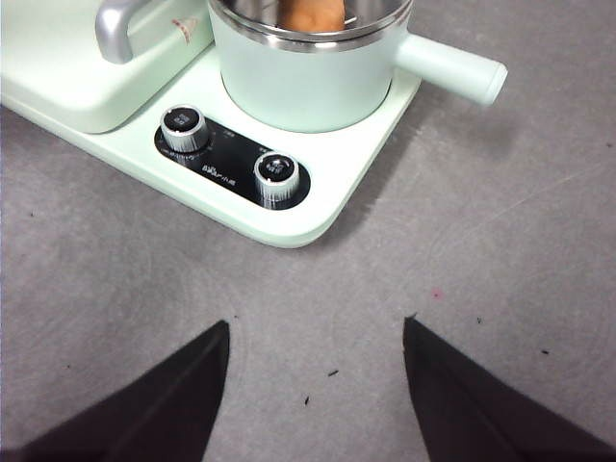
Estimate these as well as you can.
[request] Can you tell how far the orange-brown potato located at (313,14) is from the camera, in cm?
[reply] 31.7 cm
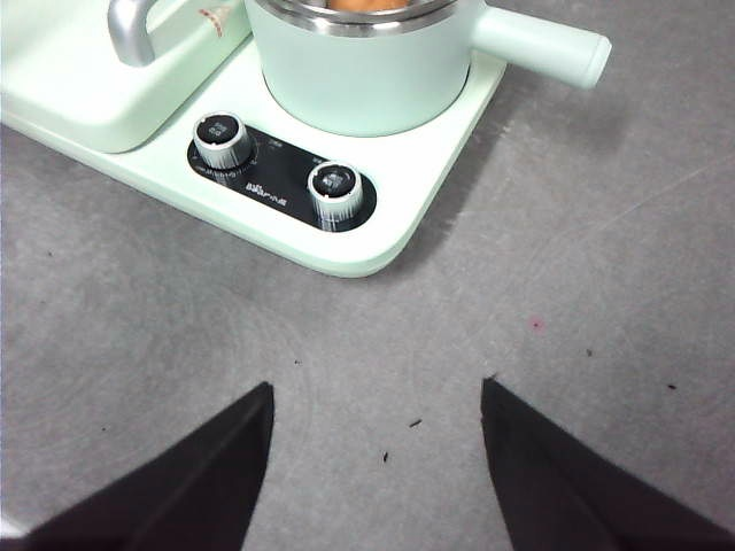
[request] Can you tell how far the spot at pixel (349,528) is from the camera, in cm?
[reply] 29.2 cm
